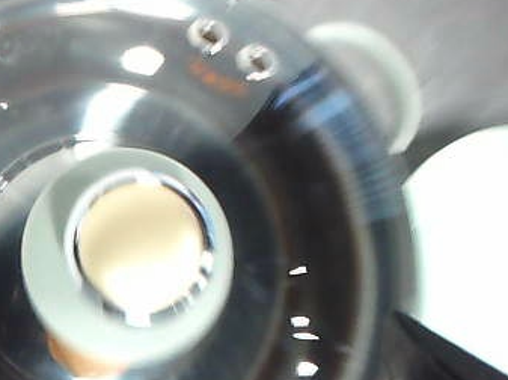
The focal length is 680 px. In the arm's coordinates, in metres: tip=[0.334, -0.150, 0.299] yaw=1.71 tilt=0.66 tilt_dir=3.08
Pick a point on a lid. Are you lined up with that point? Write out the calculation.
Lid: at (88, 159)
Going straight down, the gripper lands at: (120, 352)
Gap right in the image ≈ -0.012 m
Gap up in the image ≈ 0.062 m
Image right, in the arm's axes = (cos(yaw), sin(yaw)) = (cos(1.71), sin(1.71)) = (-0.139, 0.990)
Image up, in the arm's axes = (-sin(yaw), cos(yaw)) = (-0.990, -0.139)
Move = gap right * image right + gap up * image up = -0.012 * (-0.139, 0.990) + 0.062 * (-0.990, -0.139) = (-0.060, -0.020) m
Goal = tip + move = (0.334, -0.150) + (-0.060, -0.020) = (0.274, -0.170) m
Length of the move = sqrt((-0.060)^2 + (-0.020)^2) = 0.063 m
Lined up (within 0.02 m)? 0.063 >= 0.02, so no
